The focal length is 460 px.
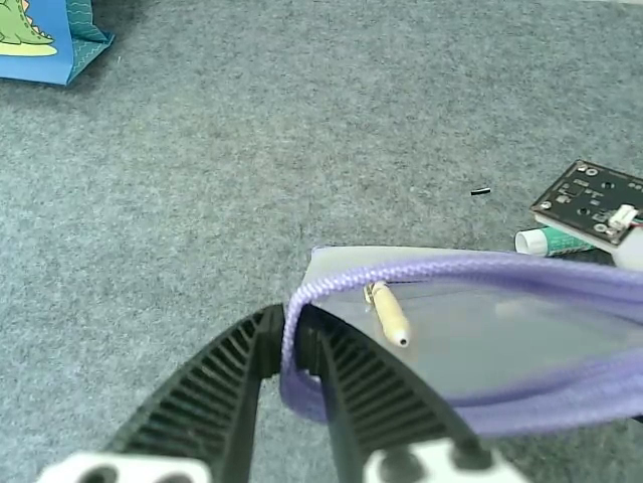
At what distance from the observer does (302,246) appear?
27.8cm

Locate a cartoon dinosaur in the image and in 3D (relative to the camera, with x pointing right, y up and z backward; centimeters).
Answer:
(39, 35), at (-17.5, 12.9, -29.3)

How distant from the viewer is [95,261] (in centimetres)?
26.9

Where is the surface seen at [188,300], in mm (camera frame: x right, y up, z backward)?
(-72, -37, -267)

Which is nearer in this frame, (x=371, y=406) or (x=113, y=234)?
(x=371, y=406)

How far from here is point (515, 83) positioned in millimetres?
308

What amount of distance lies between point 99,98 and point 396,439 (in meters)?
0.284

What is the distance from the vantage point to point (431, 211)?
0.941 ft

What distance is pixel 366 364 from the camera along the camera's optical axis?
104 millimetres

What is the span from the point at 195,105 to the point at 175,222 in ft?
0.254

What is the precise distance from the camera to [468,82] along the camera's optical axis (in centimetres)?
30.6

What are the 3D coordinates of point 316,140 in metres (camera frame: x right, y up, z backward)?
(0.003, 0.062, -0.292)

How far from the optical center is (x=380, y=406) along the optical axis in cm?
9.1

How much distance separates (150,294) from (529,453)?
235mm

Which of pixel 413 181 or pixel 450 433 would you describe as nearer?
pixel 450 433

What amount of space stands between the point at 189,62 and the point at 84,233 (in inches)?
4.97

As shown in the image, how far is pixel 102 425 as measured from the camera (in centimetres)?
24.9
